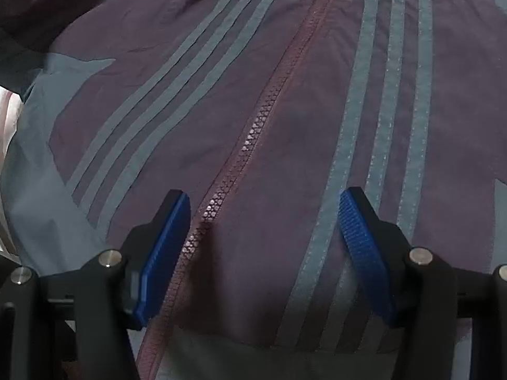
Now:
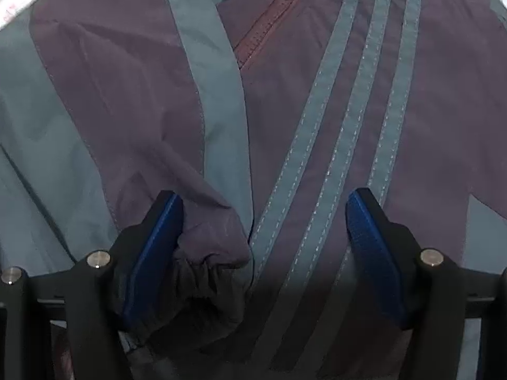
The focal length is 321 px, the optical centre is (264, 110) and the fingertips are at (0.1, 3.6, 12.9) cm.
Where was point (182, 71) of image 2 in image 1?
[231, 103]
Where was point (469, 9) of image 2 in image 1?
[476, 9]
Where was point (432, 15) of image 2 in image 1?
[444, 21]
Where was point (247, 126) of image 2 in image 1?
[295, 145]
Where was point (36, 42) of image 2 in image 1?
[79, 86]
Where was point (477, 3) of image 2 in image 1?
[483, 2]
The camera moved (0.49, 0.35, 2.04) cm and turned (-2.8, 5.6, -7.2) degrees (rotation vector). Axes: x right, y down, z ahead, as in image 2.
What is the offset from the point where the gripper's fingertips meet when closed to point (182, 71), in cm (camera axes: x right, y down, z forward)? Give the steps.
Match in image 1: (231, 103)
Lens distortion: small
Without the rotation = (231, 103) rotated by (2.8, -5.6, 7.2) degrees = (201, 81)
Parallax in x = 201 - 182 = 19 px
Pixels from centre = 201 - 264 = -63 px
Depth = (focal length · move right - pixels from centre · move ahead) / parallax = (321 · 0.49 - (-63) · 2.04) / 19 = (157.29 - (-128.52)) / 19 = 285.81 / 19 = 15.0 cm
Right of the camera = (x - centre x) · depth / focal length = (182 - 264) · 15.0 / 321 = -3.8 cm
Down from the camera = (y - centre y) · depth / focal length = (71 - 110) · 15.0 / 321 = -1.8 cm
From the fingertips = (right, down, depth) - fingertips = (-3.8, -1.8, 15.0) - (0.1, 3.6, 12.9) = (-3.9, -5.4, 2.1) cm
Between the fingers? no
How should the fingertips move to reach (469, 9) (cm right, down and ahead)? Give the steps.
Match in image 1: (476, 9)
Lens distortion: too large to triangulate
Depth by eye ≈ 15.7 cm
Right of the camera ≈ 12.4 cm
Down from the camera ≈ -6.1 cm
From the fingertips = (right, down, depth) - fingertips = (12.4, -6.1, 15.7) - (0.1, 3.6, 12.9) = (12.3, -9.7, 2.8) cm
Between the fingers? no
